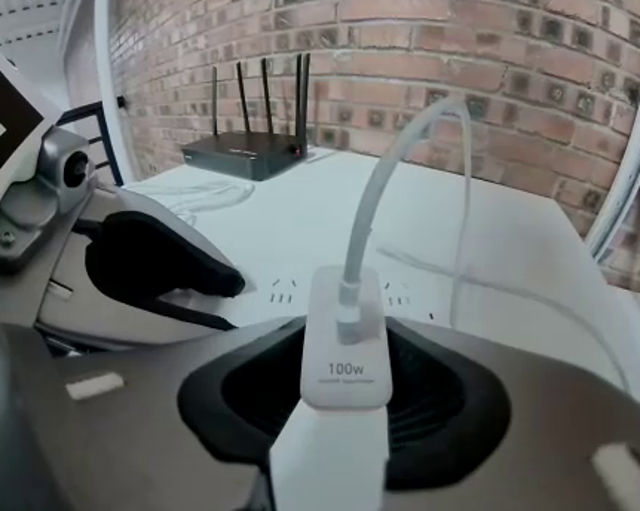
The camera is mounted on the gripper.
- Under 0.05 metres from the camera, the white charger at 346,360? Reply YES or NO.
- NO
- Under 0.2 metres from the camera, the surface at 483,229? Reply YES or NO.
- NO
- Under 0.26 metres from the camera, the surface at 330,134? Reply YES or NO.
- NO
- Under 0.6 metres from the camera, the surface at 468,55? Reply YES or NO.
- YES
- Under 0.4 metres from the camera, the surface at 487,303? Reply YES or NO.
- YES
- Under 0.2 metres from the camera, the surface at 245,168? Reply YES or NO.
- NO
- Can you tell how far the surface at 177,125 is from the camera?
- Maybe 0.83 metres.
